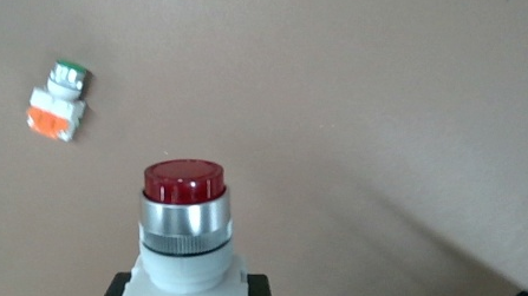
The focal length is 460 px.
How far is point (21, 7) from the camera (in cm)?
39.3
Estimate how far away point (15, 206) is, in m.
0.43
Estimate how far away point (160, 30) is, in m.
0.39
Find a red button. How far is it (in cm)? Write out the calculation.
Pixel: (176, 182)
Edges: (145, 182), (223, 182)
Apparent size = 223 − 145 = 78 px
Physical size ≈ 2.3 cm
Depth = focal length × physical size / apparent size = 460 × 2.3 / 78 = 13.6 cm
